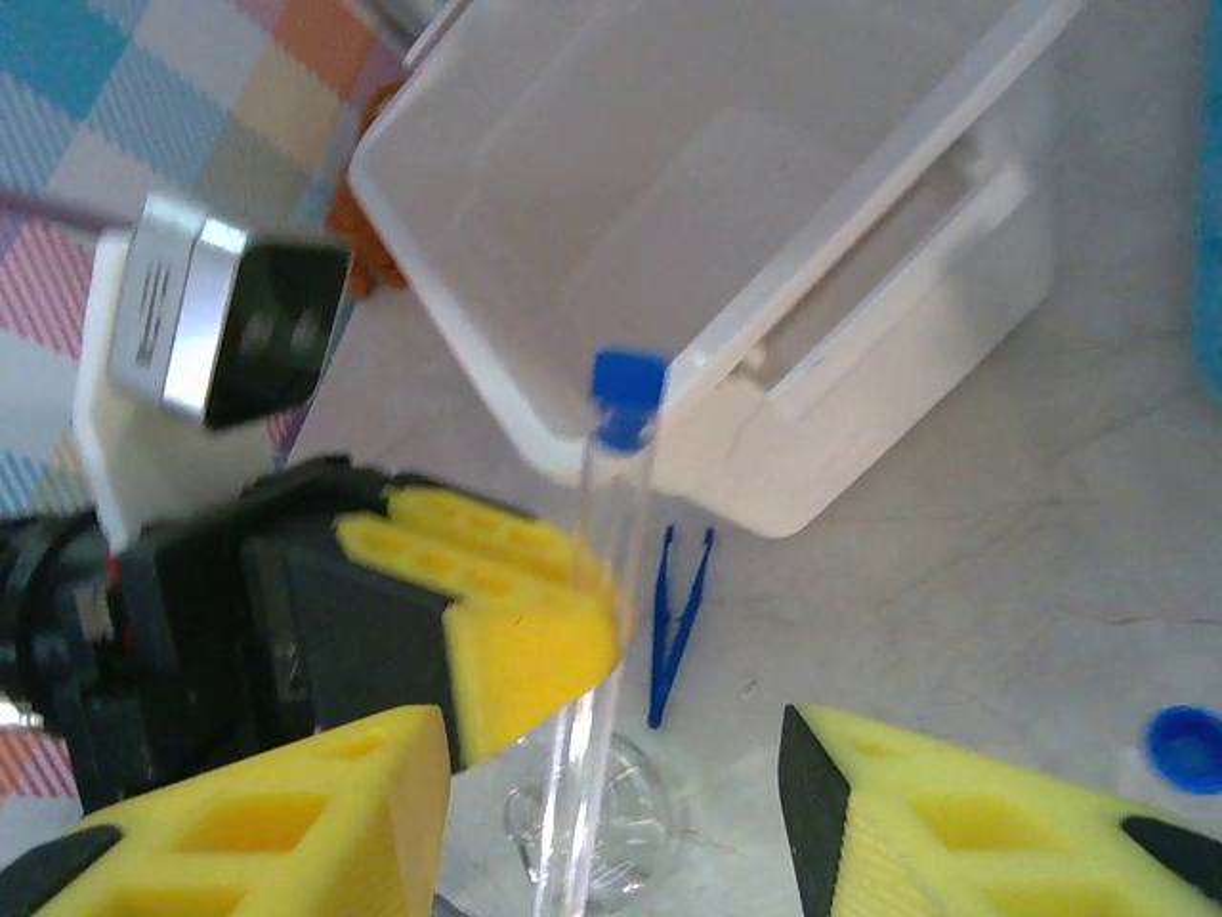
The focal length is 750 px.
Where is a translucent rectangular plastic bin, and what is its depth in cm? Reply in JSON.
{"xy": [787, 195], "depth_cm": 45.9}
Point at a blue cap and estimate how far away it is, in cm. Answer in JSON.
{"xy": [1180, 734], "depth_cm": 14.1}
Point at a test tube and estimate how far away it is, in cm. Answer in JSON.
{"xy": [631, 381], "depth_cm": 14.9}
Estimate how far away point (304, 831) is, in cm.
7.0
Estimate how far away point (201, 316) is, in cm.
14.1
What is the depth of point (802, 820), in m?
0.083
